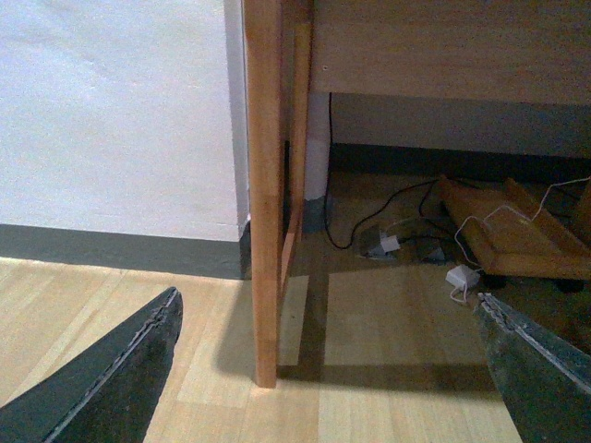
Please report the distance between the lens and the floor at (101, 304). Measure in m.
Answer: 0.824 m
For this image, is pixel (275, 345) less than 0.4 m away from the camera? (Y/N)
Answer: N
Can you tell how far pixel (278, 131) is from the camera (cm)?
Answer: 39.7 cm
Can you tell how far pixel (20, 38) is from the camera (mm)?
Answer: 630 mm
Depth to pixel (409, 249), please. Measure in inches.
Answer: 40.8 in
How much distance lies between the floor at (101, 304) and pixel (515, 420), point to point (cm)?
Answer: 89.4 cm
